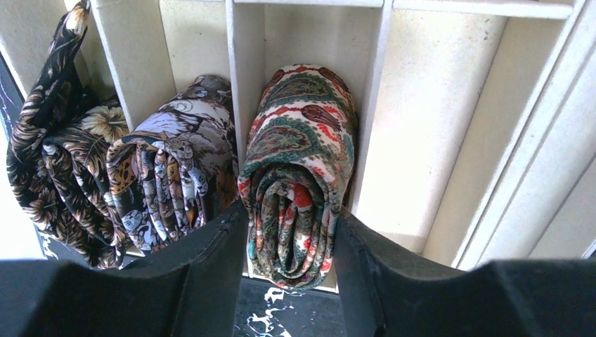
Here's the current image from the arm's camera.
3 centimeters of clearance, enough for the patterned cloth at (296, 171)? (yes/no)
No.

